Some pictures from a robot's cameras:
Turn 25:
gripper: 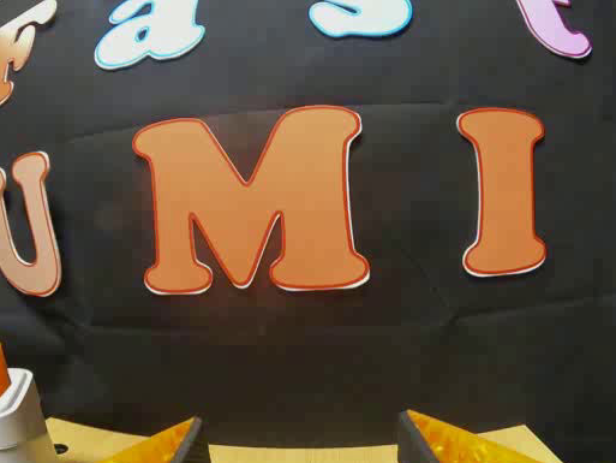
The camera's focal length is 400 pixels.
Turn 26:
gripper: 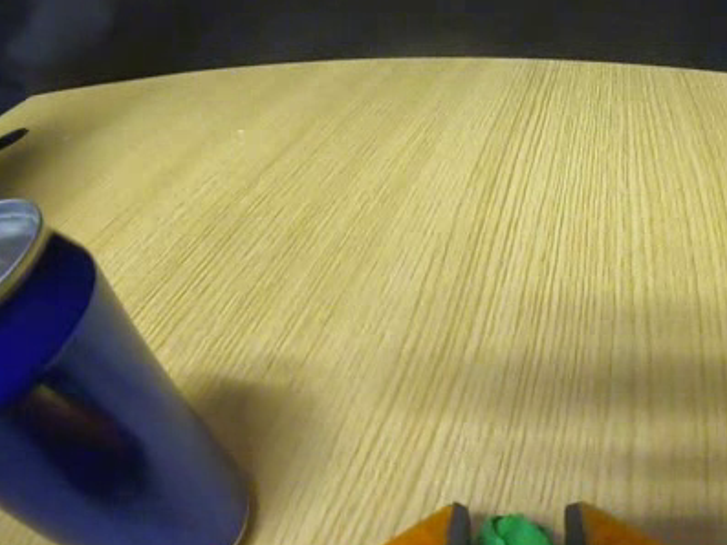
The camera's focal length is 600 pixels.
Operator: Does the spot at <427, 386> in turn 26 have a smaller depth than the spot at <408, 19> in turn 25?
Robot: Yes.
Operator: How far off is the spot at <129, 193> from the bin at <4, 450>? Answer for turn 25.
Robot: 48.4cm.
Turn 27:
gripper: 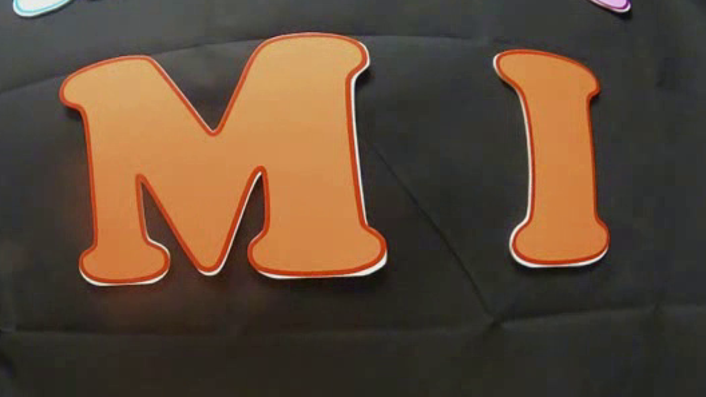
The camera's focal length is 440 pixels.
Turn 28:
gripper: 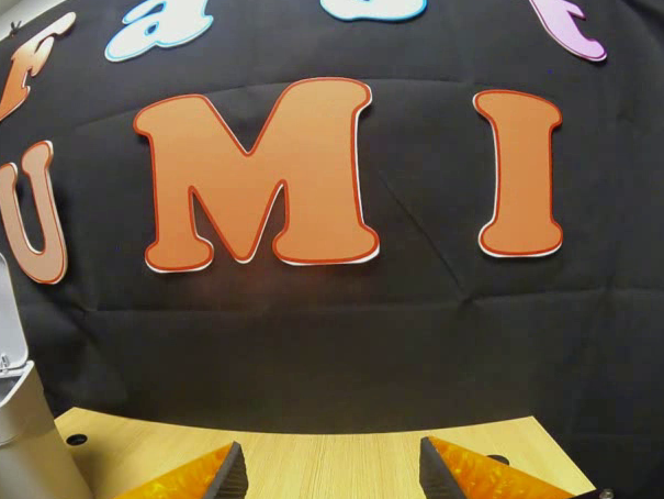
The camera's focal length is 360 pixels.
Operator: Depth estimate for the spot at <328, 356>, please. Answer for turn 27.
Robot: 46.9cm.
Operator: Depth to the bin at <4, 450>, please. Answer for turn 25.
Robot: 25.0cm.
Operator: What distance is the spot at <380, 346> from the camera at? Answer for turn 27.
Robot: 47.5cm.
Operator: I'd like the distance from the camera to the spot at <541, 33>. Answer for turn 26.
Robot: 39.2cm.
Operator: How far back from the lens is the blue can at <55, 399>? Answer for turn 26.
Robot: 9.8cm.
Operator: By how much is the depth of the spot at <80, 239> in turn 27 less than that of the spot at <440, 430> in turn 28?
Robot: 12.5cm.
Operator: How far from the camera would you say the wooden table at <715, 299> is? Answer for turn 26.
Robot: 19.3cm.
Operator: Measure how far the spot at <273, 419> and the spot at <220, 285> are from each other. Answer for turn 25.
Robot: 30.2cm.
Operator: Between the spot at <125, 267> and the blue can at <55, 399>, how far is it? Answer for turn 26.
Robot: 19.6cm.
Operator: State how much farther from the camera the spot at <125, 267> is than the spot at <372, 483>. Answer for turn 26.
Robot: 11.7cm.
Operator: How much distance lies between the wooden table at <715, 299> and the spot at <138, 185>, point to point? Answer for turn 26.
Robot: 33.0cm.
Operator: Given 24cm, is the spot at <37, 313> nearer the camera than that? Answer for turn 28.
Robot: No.
